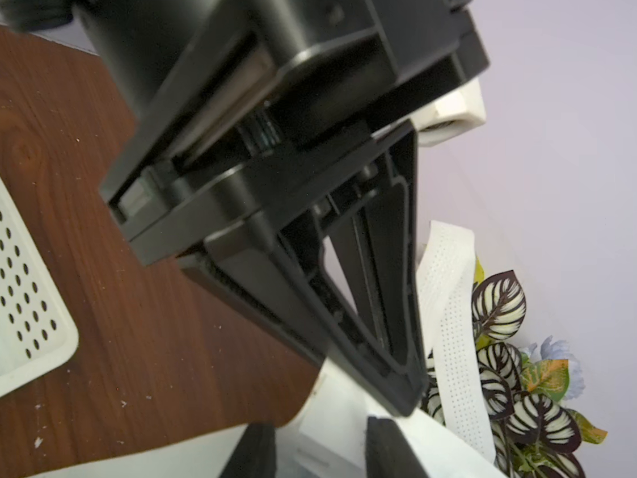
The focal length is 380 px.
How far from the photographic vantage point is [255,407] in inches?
18.65

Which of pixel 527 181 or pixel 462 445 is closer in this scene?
pixel 462 445

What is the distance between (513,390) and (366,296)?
279mm

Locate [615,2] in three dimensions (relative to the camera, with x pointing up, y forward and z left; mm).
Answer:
(262, 453, -349)

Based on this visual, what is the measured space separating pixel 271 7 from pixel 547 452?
1.295 feet

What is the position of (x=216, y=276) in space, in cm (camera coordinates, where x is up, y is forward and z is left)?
(-1.0, 10.9, 2.9)

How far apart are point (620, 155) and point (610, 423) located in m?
0.294

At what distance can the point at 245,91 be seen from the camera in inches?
2.75

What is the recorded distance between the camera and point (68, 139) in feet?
1.563

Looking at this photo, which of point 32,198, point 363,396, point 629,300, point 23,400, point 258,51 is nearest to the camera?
point 258,51

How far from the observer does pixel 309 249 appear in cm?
9.7

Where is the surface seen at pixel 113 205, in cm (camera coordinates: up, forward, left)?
(1.0, 11.7, 6.4)

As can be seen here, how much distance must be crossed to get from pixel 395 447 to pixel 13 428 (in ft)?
1.128

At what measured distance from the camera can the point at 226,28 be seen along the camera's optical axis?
0.211 feet

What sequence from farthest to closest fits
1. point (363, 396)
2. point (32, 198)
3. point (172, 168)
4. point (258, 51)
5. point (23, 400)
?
point (32, 198) → point (23, 400) → point (363, 396) → point (172, 168) → point (258, 51)

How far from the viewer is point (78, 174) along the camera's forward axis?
0.461 m

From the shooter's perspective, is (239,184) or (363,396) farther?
(363,396)

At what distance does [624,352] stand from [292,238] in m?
0.525

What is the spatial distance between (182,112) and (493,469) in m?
0.146

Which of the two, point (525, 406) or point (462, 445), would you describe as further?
point (525, 406)

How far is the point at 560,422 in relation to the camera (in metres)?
0.321

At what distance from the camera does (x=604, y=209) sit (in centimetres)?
46.3

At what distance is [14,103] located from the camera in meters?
0.447
